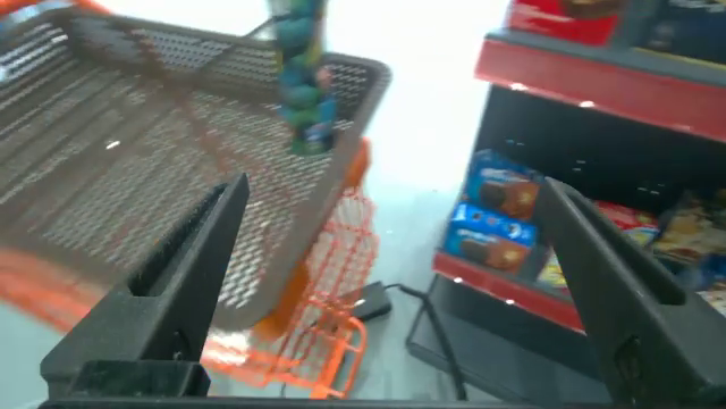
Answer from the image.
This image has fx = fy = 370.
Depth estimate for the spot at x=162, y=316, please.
0.075 m.
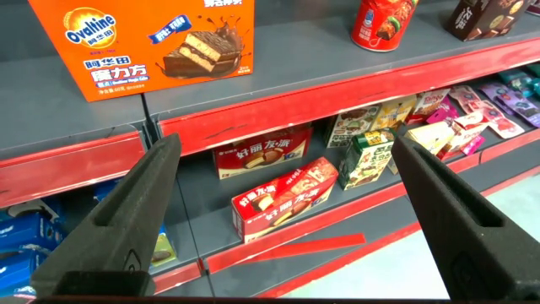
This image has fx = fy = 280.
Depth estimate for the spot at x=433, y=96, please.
0.765 m.
